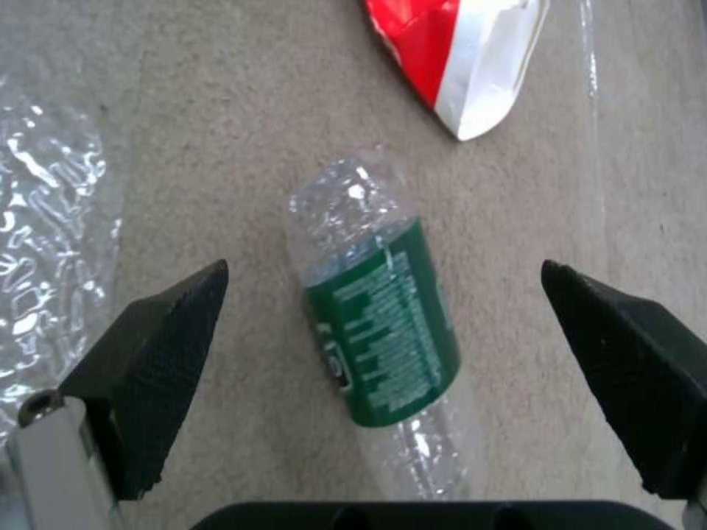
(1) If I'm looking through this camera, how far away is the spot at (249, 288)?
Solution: 0.179m
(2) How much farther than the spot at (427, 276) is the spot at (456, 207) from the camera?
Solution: 0.090m
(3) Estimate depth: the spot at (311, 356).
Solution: 0.191m
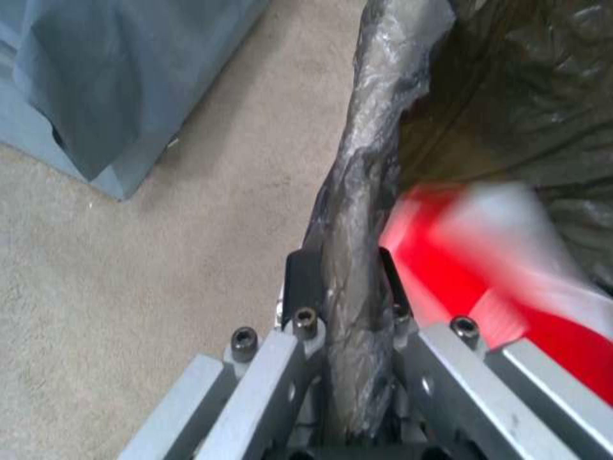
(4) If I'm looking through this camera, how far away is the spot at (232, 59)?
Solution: 0.657m
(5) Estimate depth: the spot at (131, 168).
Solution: 0.456m
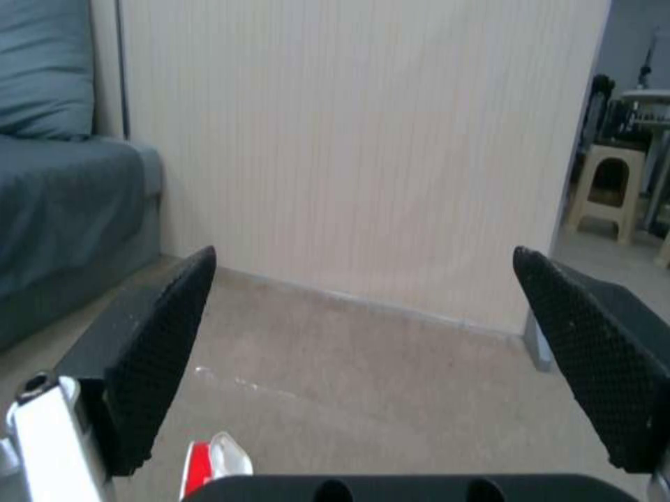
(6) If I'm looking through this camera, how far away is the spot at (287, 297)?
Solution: 1.024m
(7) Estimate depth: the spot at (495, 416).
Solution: 0.716m
